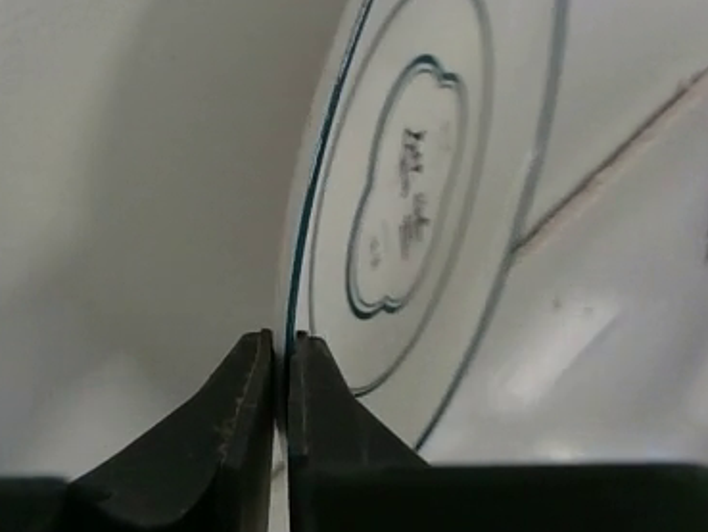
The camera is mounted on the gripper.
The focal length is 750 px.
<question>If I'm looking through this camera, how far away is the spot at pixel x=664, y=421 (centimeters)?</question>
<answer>~50.1 centimeters</answer>
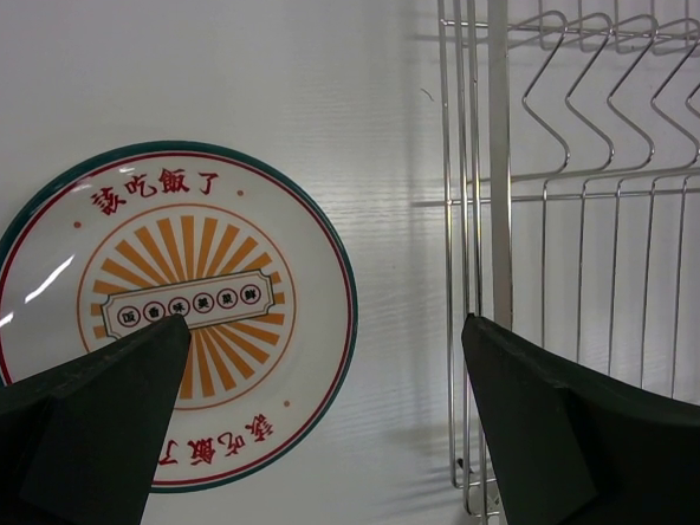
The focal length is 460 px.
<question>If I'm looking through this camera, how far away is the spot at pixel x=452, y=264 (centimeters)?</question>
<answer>~32.2 centimeters</answer>
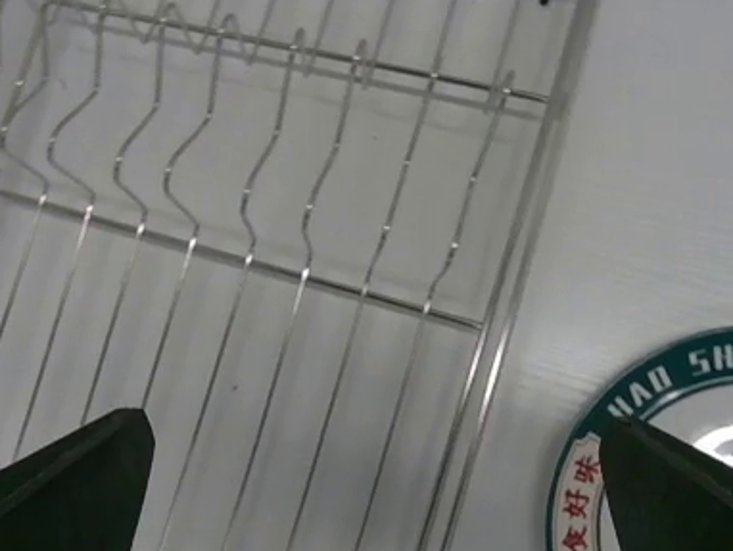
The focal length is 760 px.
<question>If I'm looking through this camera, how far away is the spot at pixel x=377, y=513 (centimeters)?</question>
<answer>~35.1 centimeters</answer>
